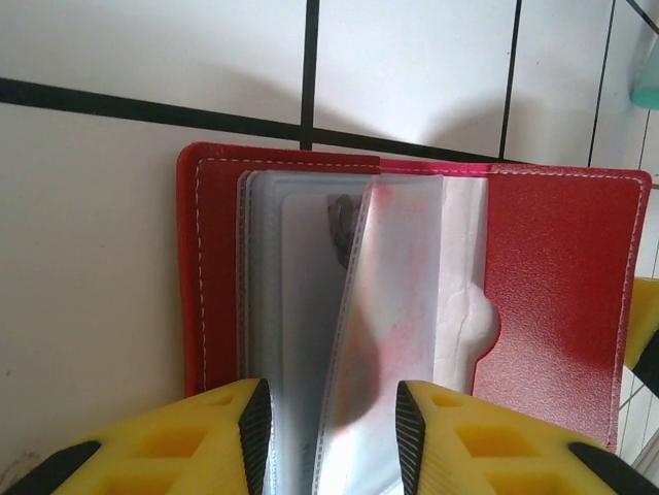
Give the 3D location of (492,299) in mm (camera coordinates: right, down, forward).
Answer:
(59, 18, 146)

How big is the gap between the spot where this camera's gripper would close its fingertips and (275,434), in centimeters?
1.9

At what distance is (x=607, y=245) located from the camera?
136 millimetres

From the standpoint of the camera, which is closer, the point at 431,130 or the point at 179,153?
the point at 179,153

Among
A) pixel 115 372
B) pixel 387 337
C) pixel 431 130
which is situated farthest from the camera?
pixel 431 130

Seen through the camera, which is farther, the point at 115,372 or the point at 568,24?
the point at 568,24

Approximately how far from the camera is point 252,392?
0.271 feet

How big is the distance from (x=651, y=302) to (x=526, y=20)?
4.66 inches

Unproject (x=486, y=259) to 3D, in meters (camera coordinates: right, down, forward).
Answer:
(0.057, 0.003, 0.146)

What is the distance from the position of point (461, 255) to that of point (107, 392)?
11.3 centimetres

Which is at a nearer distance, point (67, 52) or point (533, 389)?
point (67, 52)

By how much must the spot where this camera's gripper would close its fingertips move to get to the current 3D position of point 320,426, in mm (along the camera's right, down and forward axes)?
(-3, 8, 3)

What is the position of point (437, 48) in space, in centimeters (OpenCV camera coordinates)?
(3.5, -6.5, 13.1)

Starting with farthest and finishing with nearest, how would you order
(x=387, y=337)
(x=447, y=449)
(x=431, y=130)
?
(x=431, y=130) → (x=387, y=337) → (x=447, y=449)

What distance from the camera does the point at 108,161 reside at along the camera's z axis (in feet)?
0.251

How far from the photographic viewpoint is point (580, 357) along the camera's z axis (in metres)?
0.143

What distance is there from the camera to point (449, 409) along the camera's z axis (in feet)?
0.244

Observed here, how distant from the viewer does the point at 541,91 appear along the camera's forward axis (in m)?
0.180

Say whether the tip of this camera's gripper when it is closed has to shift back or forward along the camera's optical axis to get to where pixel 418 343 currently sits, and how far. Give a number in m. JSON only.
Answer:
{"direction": "forward", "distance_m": 0.027}

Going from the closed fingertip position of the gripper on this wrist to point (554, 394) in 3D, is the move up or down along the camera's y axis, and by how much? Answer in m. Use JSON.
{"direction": "down", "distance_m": 0.018}

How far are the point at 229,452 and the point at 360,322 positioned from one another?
45 millimetres

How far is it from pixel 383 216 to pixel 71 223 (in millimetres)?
67

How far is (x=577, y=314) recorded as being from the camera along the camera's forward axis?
14.0 cm

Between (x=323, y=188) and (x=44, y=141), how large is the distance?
54 millimetres

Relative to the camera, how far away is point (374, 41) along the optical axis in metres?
0.114

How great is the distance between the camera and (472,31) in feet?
0.464
